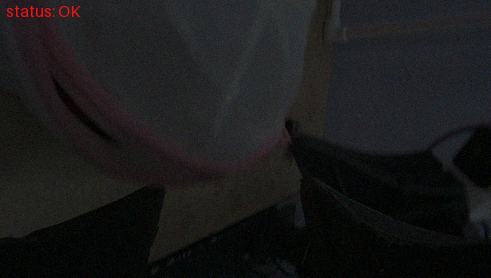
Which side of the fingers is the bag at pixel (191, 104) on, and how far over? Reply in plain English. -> Just about 1.6 cm left.
